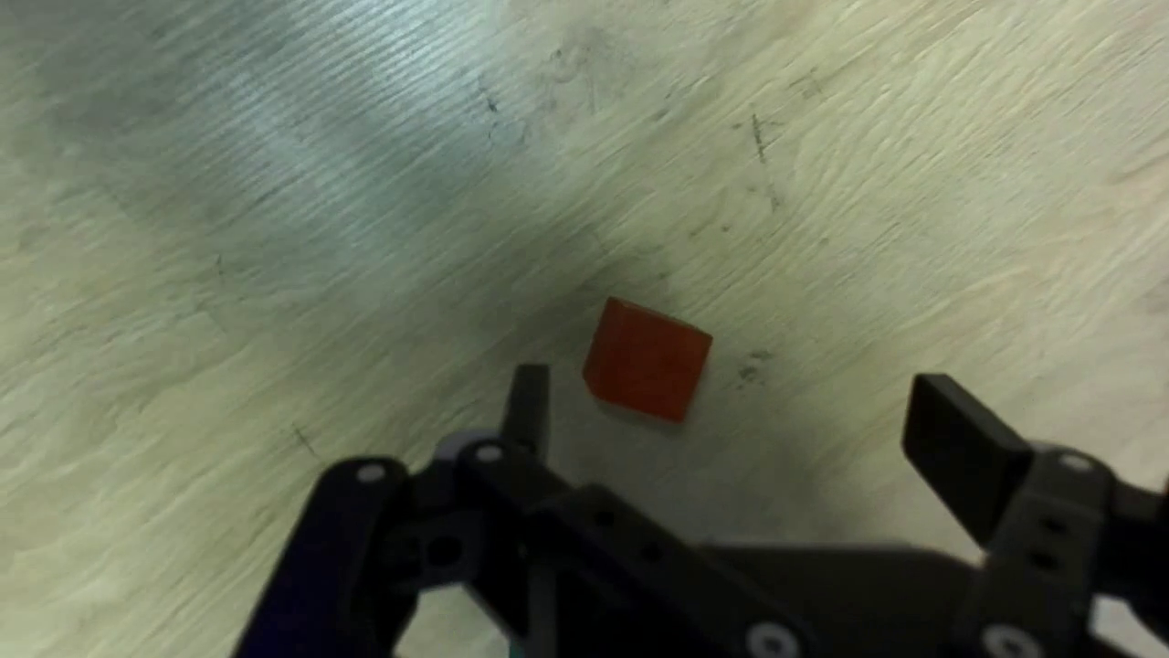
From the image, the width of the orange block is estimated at 5.3 cm.
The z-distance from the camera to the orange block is 30.2 cm.
